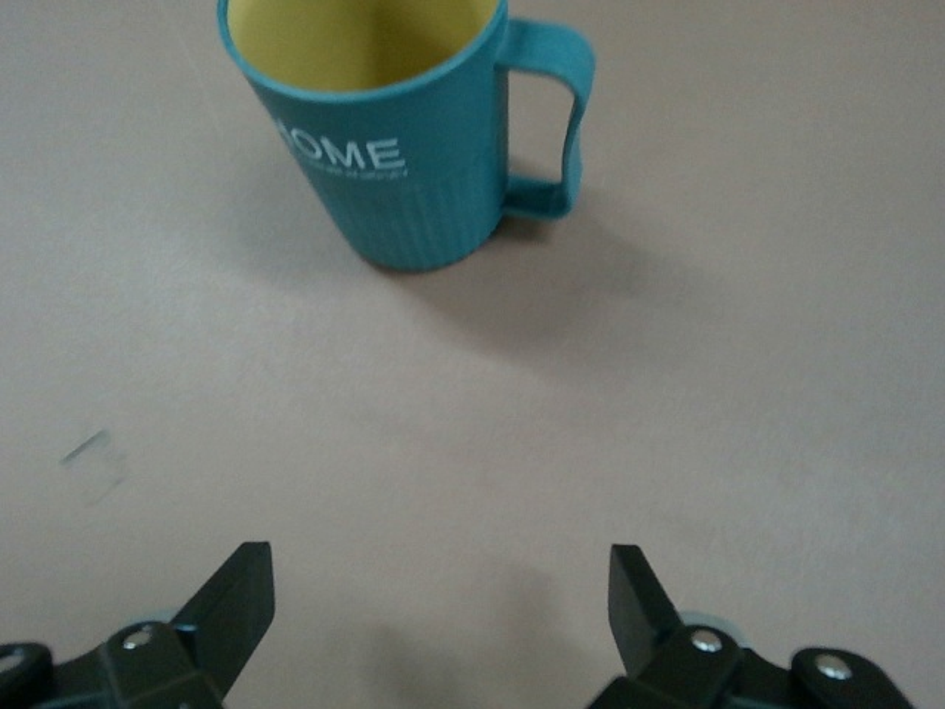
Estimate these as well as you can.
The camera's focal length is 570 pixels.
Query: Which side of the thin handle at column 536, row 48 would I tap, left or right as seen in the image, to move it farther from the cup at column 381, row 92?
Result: Left
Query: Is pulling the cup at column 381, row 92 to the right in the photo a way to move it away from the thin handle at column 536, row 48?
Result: No
